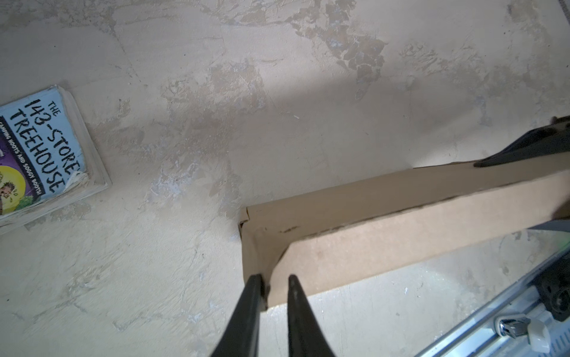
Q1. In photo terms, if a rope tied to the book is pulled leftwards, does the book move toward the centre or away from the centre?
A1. away from the centre

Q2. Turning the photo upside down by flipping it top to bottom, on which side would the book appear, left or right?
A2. left

